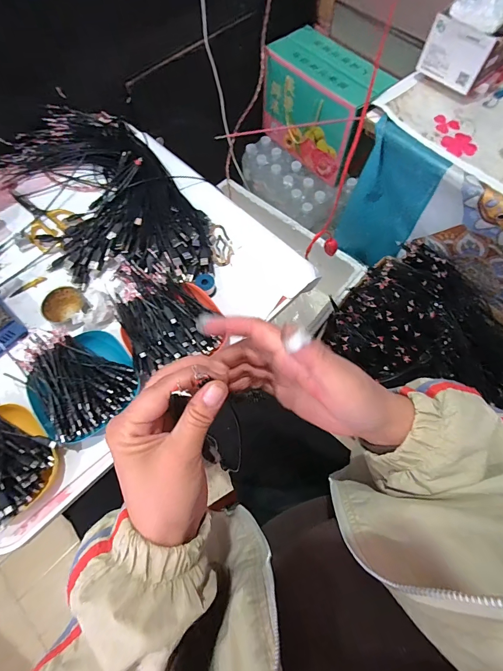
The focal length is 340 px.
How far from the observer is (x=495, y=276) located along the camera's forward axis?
71.2 centimetres

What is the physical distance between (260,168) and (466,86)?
55.8 cm

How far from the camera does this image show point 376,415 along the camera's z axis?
9.26 inches

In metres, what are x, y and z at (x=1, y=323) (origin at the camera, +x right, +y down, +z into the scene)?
(-0.359, -0.018, 0.485)

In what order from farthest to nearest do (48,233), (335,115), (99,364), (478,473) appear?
(335,115) → (48,233) → (99,364) → (478,473)

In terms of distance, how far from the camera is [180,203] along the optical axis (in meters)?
0.594

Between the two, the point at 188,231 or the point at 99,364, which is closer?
the point at 99,364

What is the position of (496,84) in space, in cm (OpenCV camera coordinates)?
(50.1, -51.3, 69.1)

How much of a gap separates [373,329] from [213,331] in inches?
20.60

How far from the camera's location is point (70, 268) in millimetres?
554

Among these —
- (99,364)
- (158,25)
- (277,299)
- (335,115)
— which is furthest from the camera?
(335,115)

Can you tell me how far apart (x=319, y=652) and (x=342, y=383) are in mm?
148

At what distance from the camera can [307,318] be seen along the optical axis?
93.9cm

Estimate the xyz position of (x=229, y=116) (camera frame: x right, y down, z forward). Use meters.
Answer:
(-0.059, -0.592, 0.914)

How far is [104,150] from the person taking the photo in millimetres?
635

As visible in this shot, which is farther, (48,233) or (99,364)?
(48,233)

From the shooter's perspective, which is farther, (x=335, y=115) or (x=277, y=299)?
(x=335, y=115)

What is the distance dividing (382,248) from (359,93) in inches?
14.64

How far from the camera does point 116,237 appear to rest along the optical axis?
0.541m

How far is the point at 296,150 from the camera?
1010 mm

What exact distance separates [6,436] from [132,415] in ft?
0.999

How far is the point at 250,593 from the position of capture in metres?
0.240

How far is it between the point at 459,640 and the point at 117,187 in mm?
677
